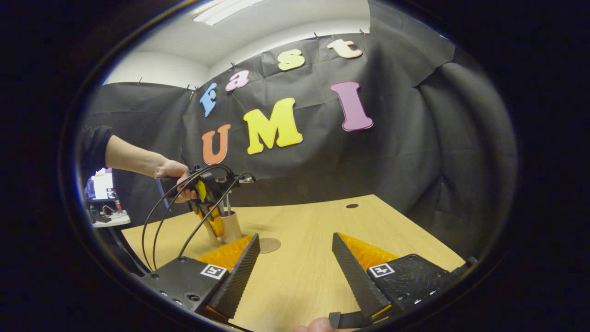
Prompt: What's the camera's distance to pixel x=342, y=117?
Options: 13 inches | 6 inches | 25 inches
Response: 25 inches

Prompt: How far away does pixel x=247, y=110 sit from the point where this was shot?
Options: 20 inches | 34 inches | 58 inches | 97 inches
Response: 34 inches

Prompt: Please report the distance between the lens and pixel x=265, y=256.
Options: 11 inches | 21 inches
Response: 11 inches

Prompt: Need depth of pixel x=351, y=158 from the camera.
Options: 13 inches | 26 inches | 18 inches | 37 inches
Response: 26 inches

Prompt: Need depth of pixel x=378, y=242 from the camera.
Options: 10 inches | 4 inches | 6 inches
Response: 10 inches

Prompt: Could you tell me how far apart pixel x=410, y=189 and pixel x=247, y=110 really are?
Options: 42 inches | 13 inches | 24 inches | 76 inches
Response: 42 inches

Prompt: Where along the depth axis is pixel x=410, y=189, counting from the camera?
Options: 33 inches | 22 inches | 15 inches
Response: 22 inches

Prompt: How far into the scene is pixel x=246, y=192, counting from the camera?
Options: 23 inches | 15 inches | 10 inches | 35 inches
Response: 35 inches

